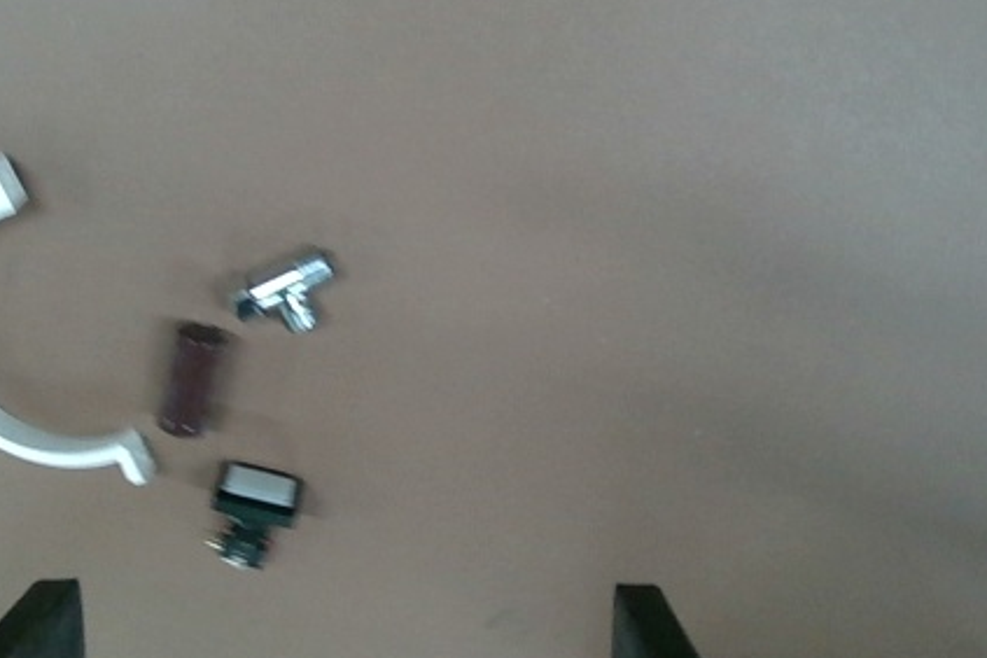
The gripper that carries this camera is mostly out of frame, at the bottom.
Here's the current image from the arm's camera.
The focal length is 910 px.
How much do I need to move up or down, in my own frame, to center the gripper on the metal fitting near (281,288)? Roughly is fine. Answer: up by 35 mm
Lateral shift needed to align the end effector with the metal fitting near (281,288)? Roughly is fine. Answer: left by 58 mm
how far forward along the tool axis is the metal fitting near (281,288) relative to the finger tips
Roughly is fine. Answer: 339 mm
